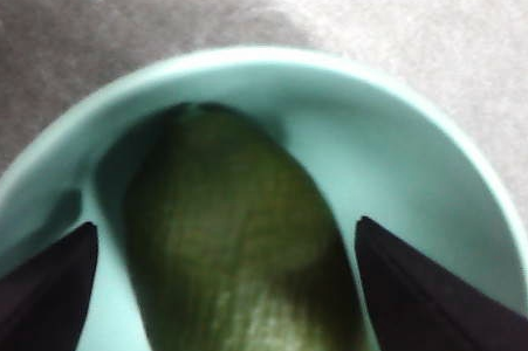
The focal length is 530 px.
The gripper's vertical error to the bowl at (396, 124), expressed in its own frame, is 2.4 centimeters up.
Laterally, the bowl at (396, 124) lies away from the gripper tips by 3.7 centimeters right.
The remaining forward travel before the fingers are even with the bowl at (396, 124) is 0.8 centimeters.
